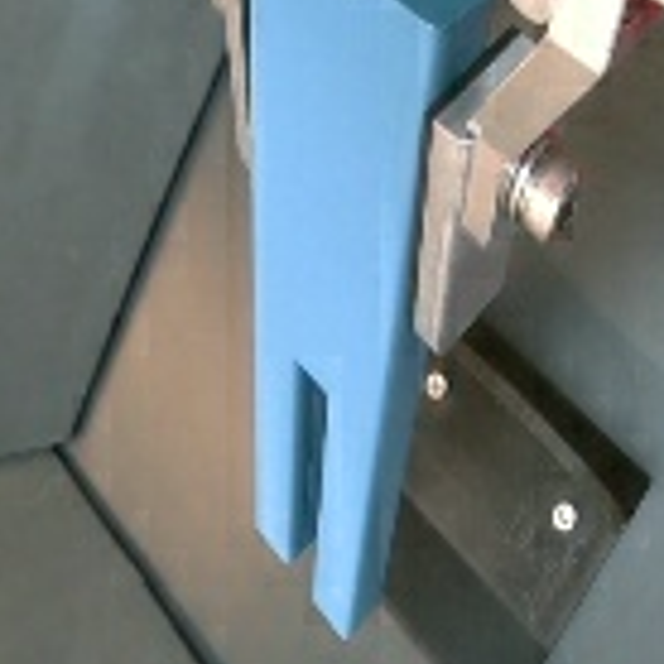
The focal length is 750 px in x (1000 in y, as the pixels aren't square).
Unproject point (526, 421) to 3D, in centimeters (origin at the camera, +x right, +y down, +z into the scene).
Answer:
(7.9, 2.7, 30.3)

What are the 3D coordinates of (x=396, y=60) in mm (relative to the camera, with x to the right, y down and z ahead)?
(9, -30, 110)

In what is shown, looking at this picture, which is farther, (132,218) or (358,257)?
(132,218)

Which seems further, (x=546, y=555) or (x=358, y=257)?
(x=546, y=555)

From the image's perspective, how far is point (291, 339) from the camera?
16.5 cm

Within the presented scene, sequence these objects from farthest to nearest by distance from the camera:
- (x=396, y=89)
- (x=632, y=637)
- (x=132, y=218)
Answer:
(x=132, y=218) > (x=632, y=637) > (x=396, y=89)

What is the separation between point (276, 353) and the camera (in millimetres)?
172

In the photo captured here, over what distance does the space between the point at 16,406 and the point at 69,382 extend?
0.122 feet

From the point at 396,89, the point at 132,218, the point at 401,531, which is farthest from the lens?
the point at 132,218

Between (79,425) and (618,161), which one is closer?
(618,161)

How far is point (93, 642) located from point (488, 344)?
0.279m

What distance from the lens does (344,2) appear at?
11.3 centimetres

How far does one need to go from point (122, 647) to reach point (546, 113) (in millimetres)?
417

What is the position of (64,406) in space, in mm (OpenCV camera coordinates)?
(-176, 37, 493)

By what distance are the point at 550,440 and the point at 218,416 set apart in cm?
21.5

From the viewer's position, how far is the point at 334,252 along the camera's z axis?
141mm

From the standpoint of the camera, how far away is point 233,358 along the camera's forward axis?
17.34 inches

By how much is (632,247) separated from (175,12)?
261 mm

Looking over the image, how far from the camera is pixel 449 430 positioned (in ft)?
1.213

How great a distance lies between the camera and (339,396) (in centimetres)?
16.1

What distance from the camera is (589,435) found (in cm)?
32.3

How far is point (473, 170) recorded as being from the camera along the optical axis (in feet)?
0.349

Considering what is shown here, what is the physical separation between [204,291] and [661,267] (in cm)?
25.2
